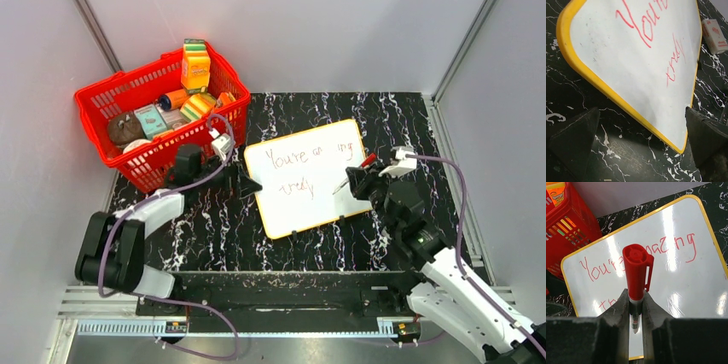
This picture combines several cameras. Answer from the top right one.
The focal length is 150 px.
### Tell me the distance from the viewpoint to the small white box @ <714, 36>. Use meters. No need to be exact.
about 0.46m

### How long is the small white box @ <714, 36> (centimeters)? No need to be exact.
about 12cm

